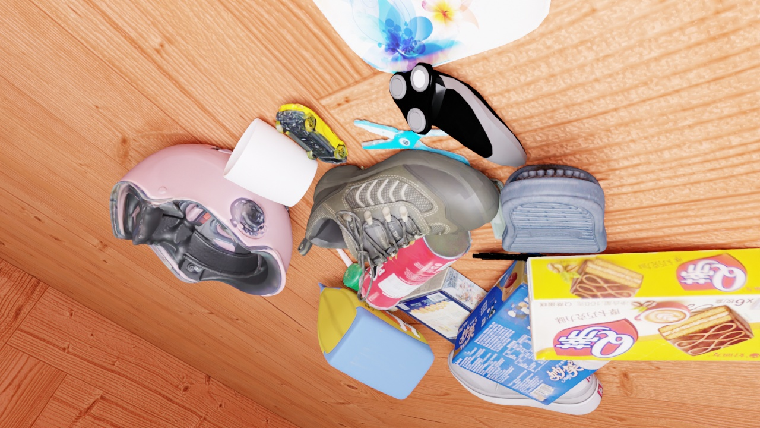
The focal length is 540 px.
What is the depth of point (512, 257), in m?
0.65
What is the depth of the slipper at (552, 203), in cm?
51.0
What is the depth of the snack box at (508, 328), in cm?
72.4
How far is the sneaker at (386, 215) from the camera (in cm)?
58.7
